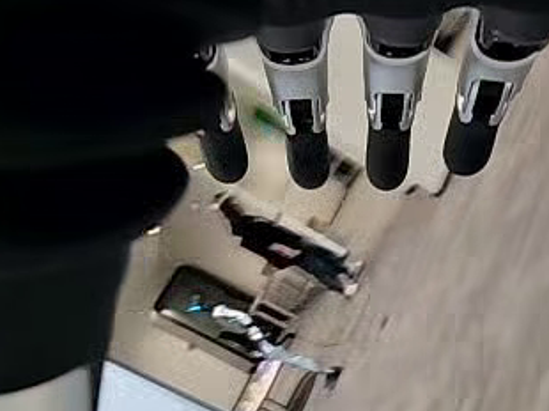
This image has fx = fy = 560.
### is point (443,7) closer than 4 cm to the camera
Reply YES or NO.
NO.

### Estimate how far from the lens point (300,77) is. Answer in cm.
About 19.7 cm.

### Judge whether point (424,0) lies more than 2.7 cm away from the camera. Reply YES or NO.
YES.

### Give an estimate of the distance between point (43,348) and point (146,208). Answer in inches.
About 2.0 in.

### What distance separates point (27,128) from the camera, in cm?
About 5.2 cm.

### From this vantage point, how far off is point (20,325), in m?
About 0.074 m.

